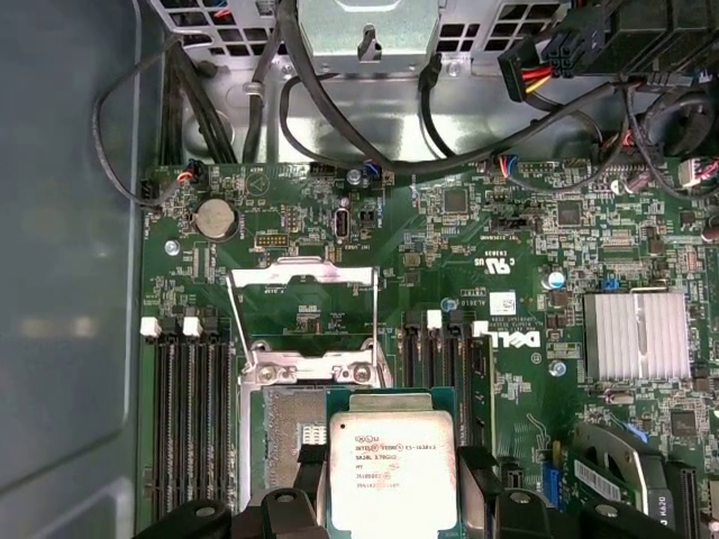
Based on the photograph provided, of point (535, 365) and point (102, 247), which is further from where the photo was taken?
point (535, 365)

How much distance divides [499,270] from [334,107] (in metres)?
0.115

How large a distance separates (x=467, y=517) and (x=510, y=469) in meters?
0.093

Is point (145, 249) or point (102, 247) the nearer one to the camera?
point (102, 247)

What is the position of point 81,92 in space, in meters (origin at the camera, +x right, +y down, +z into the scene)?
(-0.117, -0.077, 0.185)

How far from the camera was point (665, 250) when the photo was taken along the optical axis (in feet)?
0.737

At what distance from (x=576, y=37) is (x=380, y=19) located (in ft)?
0.212

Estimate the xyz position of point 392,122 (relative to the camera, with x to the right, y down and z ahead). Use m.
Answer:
(0.018, -0.085, 0.246)

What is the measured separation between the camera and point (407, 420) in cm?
14.9

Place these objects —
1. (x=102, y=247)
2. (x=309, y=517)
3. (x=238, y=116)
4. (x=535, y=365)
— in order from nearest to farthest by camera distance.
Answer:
(x=309, y=517), (x=102, y=247), (x=535, y=365), (x=238, y=116)

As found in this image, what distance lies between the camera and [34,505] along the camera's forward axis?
0.515 feet

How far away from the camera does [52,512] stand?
166 mm

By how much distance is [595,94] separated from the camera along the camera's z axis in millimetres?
210

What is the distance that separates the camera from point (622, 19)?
0.514 feet

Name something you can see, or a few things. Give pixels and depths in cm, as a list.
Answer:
- chip [392, 469]: 14.5 cm
- coin battery [215, 219]: 22.5 cm
- finned heatsink [637, 335]: 20.9 cm

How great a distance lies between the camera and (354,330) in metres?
0.224

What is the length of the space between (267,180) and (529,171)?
5.36 inches

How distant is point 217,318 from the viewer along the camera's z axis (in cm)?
21.3
